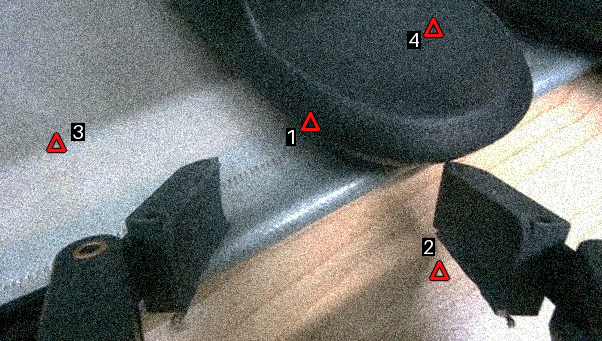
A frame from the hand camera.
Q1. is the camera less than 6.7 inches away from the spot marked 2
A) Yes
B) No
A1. A

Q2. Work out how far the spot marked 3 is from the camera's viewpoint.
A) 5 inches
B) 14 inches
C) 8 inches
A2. A

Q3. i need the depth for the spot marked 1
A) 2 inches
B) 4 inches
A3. B

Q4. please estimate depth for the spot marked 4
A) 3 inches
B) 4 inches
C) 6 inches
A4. B

